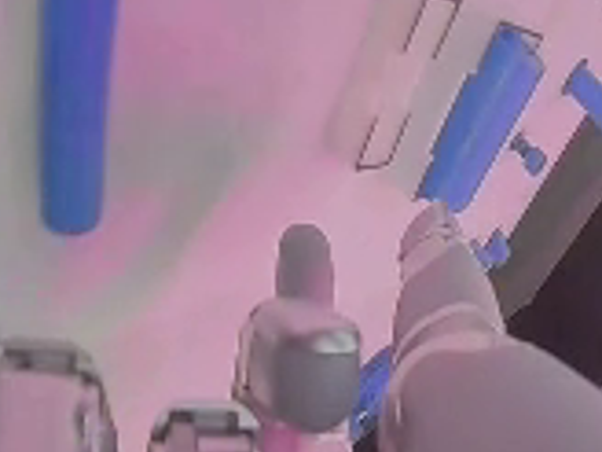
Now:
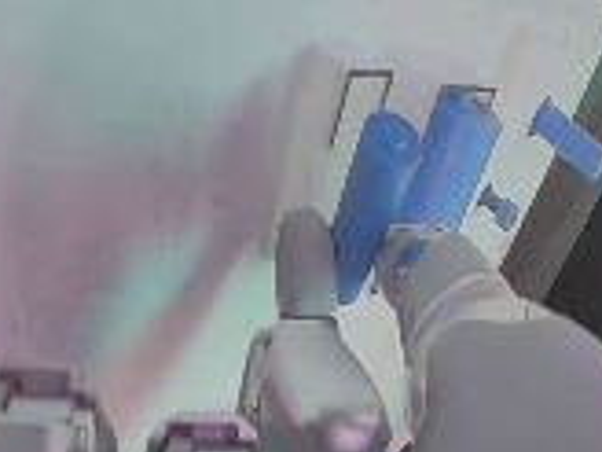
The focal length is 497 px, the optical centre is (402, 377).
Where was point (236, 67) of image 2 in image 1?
out of view
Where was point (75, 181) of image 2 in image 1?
[197, 31]
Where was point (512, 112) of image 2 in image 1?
[552, 64]
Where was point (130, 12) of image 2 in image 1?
out of view
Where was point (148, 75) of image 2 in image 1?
out of view
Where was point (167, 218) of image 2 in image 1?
[260, 85]
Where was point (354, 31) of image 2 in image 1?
out of view
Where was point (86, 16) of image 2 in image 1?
out of view
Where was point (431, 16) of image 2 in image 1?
out of view
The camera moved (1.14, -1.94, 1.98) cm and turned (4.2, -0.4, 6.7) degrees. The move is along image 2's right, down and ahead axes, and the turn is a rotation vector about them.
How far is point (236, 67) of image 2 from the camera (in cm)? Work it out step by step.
Match in image 1: out of view, so can't triangulate
Estimated depth ≈ 10.0 cm
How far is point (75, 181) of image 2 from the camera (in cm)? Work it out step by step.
Match in image 1: (197, 31)
Lens distortion: too large to triangulate
Estimated depth ≈ 8.2 cm
